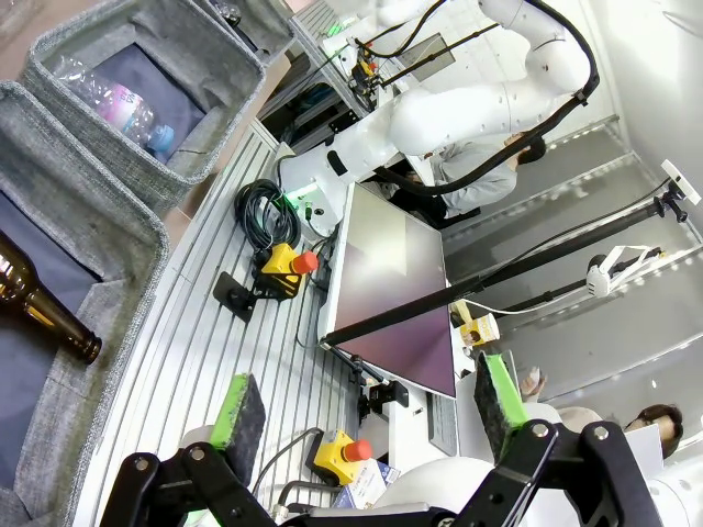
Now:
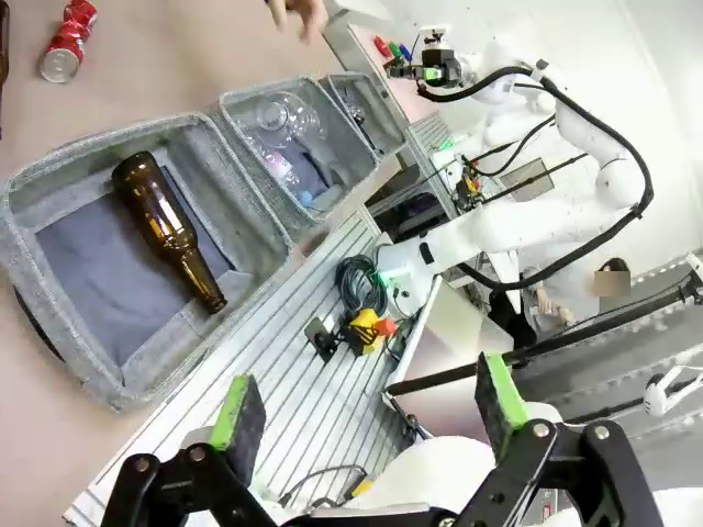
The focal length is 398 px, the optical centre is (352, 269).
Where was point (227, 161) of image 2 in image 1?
[52, 136]
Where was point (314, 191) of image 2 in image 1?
[187, 123]
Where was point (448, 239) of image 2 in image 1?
[360, 144]
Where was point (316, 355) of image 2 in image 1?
[234, 317]
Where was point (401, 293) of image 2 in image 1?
[314, 212]
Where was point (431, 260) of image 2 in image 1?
[343, 170]
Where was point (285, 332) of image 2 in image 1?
[190, 304]
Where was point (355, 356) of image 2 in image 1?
[277, 302]
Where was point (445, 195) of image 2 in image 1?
[341, 83]
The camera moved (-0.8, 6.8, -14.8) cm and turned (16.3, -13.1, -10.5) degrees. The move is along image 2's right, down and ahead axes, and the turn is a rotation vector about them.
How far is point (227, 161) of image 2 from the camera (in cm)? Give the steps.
In image 1: (52, 136)
Lens distortion: too large to triangulate
Depth by eye ≈ 46.3 cm
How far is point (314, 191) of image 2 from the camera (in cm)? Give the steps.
In image 1: (187, 123)
Lens distortion: too large to triangulate
Depth by eye ≈ 71.8 cm
